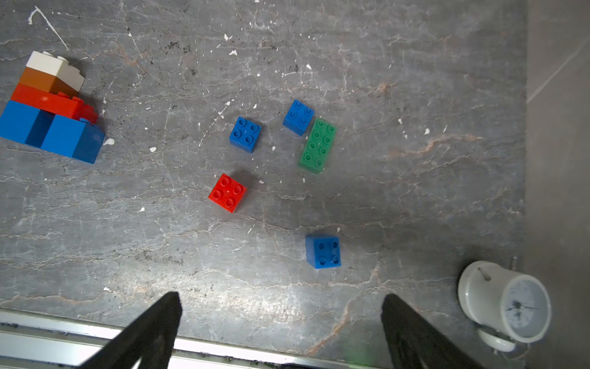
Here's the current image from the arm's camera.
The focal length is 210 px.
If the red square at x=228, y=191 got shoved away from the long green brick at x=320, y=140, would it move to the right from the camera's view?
no
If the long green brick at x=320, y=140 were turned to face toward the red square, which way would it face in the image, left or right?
left
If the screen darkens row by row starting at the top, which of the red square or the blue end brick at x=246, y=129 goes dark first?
the blue end brick
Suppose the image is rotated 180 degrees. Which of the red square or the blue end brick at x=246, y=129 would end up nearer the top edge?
the red square
